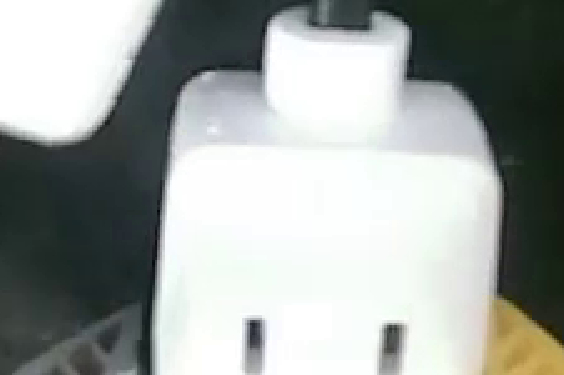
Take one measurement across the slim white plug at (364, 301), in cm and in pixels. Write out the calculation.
True size ≈ 2.8 cm
Edges: (158, 285), (487, 311)
Apparent size = √((487 - 158)² + (311 - 285)²) = 330 px
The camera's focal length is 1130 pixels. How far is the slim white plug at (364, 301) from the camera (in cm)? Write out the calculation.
Depth = focal length × true size / apparent size = 1130 × 2.8 / 330 = 9.6 cm
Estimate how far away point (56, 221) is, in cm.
11.3
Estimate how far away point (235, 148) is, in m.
0.091
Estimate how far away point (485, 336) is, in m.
0.101
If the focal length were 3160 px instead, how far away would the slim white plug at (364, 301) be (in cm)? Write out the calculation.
Depth = focal length × true size / apparent size = 3160 × 2.8 / 330 = 26.8 cm
